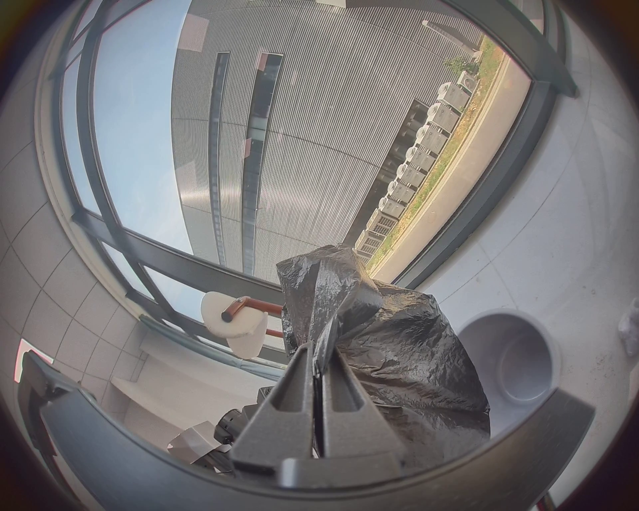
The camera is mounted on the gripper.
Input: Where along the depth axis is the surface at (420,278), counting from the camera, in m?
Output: roughly 0.679 m
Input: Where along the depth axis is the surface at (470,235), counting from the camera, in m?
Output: roughly 0.506 m
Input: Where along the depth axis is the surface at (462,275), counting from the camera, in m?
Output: roughly 0.509 m
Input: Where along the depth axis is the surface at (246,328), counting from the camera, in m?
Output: roughly 0.374 m
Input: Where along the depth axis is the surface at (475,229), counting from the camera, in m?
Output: roughly 0.487 m
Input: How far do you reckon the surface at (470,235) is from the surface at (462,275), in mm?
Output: roughly 152 mm
